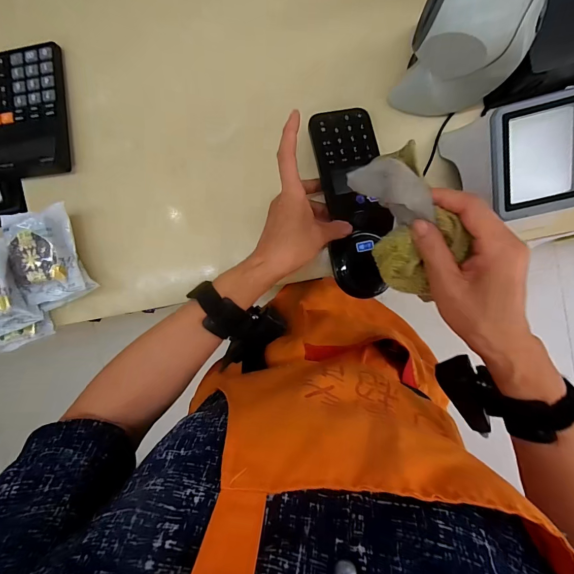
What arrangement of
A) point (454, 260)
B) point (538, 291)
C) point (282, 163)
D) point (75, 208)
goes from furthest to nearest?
point (538, 291) > point (75, 208) > point (282, 163) > point (454, 260)

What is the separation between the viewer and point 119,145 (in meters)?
0.456

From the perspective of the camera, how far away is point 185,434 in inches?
8.56

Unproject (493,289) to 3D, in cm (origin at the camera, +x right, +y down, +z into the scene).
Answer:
(14.4, 0.2, 24.4)

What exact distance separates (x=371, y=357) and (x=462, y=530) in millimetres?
251

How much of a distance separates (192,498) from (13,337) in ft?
1.457

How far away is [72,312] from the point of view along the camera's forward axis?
1.565ft

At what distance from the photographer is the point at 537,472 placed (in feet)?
0.920

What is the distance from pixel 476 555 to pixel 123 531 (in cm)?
16.5

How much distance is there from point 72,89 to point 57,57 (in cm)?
4.0

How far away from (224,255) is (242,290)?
6.29 inches

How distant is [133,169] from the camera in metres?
0.455

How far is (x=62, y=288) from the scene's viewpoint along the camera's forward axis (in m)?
0.427

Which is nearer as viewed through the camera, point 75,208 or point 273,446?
point 273,446

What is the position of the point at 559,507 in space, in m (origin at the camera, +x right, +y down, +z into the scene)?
(0.208, 0.169, 0.267)

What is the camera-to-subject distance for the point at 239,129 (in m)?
0.443

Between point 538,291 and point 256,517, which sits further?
point 538,291

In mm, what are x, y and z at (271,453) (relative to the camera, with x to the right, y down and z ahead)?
(-9, 98, 196)

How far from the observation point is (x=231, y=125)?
44.4 cm

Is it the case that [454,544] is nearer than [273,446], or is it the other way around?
[454,544]

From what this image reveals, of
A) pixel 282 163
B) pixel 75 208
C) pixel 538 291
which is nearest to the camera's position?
pixel 282 163

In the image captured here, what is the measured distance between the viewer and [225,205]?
452 mm

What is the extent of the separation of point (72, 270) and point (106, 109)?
8.87 inches
